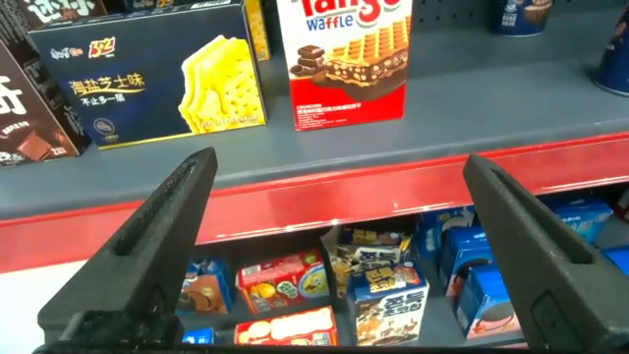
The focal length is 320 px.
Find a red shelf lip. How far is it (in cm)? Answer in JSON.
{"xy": [321, 200], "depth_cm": 25.1}
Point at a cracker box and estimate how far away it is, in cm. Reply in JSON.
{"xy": [346, 35], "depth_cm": 24.2}
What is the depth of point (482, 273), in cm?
50.1
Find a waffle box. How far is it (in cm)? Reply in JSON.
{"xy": [158, 84], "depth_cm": 27.7}
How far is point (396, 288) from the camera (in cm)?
45.7
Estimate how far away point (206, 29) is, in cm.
25.3
